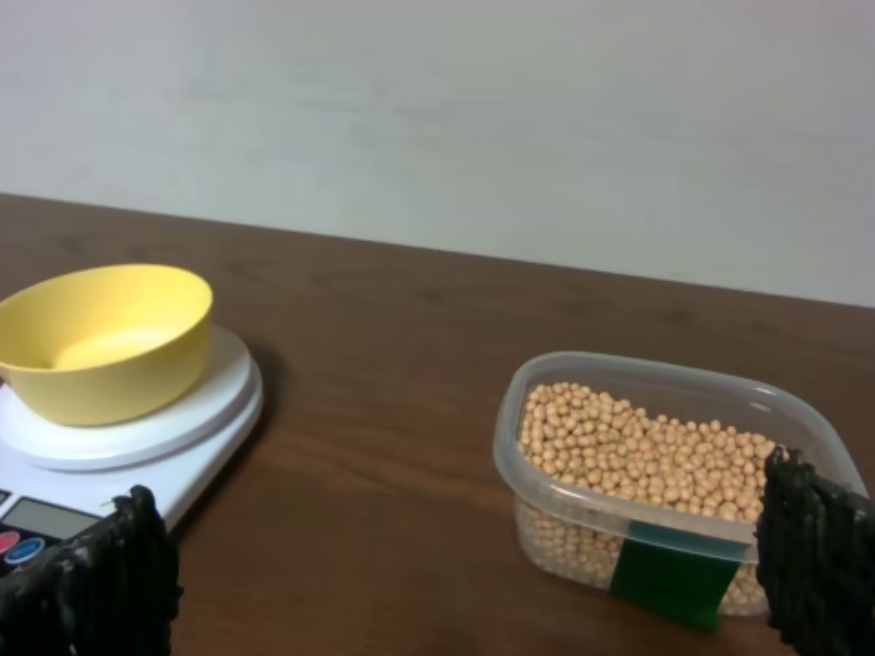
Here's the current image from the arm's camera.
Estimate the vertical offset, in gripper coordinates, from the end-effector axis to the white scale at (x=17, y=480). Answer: 12.5 centimeters down
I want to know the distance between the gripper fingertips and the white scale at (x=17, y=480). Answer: about 30.2 centimeters
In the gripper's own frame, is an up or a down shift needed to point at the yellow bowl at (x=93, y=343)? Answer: down
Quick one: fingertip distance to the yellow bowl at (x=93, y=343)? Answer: about 35.9 centimeters
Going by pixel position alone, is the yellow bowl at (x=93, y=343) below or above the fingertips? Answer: above
